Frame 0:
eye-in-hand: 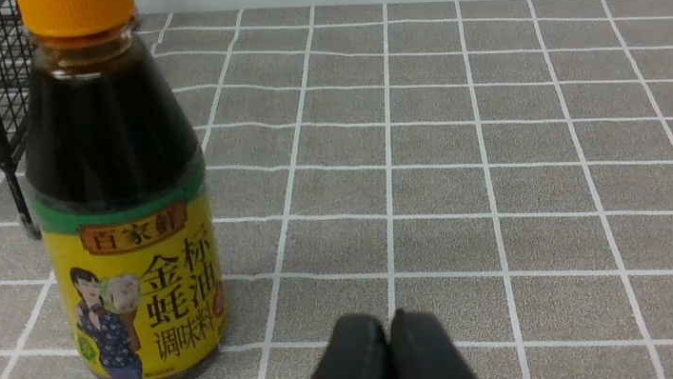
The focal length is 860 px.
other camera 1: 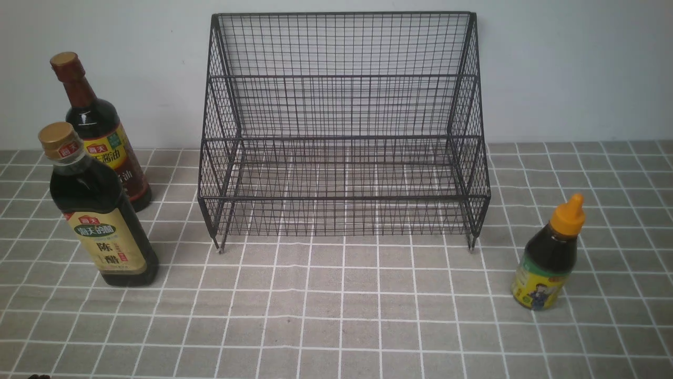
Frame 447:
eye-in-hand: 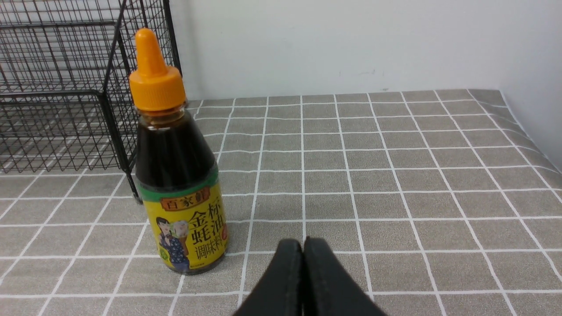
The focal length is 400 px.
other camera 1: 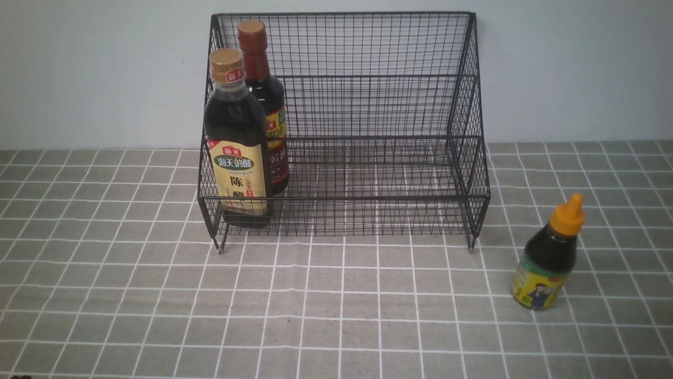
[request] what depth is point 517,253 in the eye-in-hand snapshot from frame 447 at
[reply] Around 0.329 metres.
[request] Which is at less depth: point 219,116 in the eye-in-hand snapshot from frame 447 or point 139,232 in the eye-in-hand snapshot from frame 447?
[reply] Point 139,232 in the eye-in-hand snapshot from frame 447.
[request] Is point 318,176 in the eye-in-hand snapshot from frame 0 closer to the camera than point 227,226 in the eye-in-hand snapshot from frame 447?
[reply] No.
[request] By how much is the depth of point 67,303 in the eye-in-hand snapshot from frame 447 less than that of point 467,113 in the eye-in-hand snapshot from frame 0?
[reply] 0.173 metres.
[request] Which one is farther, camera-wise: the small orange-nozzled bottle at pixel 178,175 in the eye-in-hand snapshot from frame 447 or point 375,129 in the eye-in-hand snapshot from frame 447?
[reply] Point 375,129 in the eye-in-hand snapshot from frame 447.
